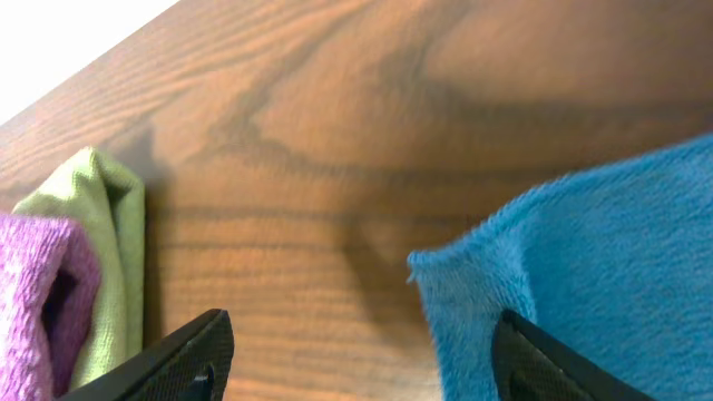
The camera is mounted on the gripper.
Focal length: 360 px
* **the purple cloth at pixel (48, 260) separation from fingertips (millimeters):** 138
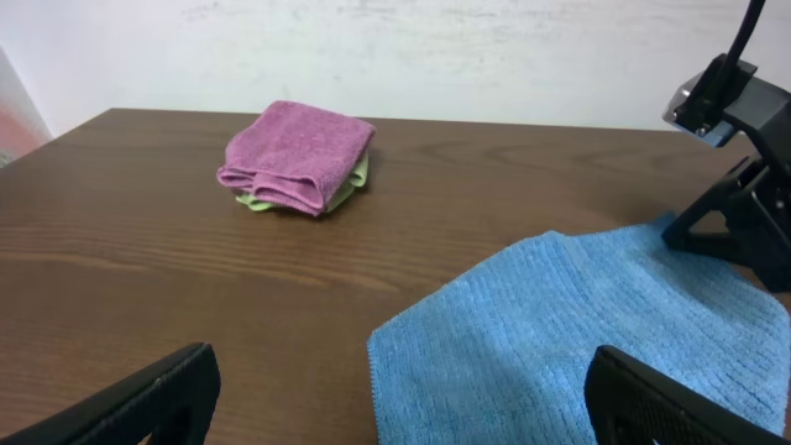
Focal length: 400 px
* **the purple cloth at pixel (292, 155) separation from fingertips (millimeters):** 336
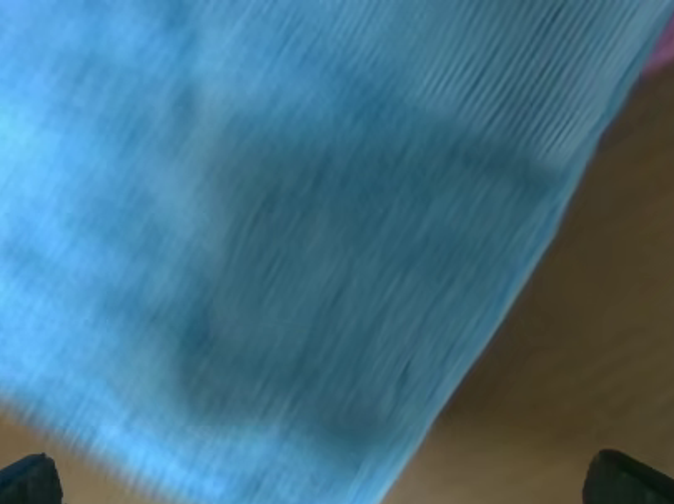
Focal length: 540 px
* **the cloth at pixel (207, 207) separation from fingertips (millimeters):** 76
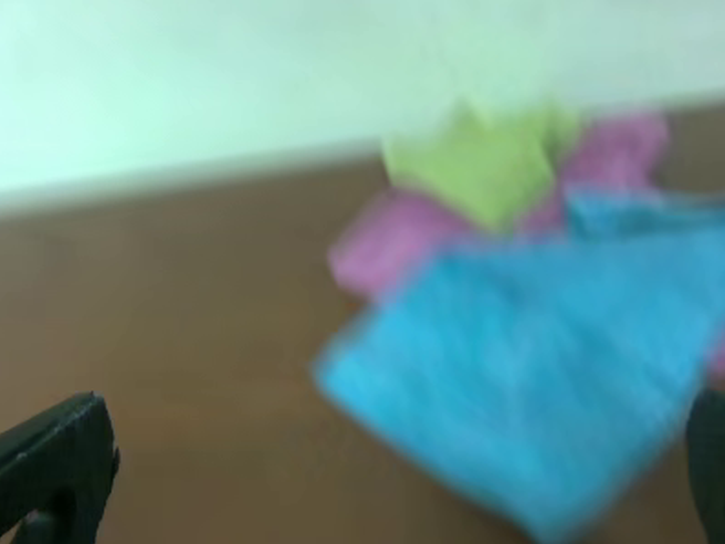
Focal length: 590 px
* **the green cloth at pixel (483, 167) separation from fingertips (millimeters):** 394
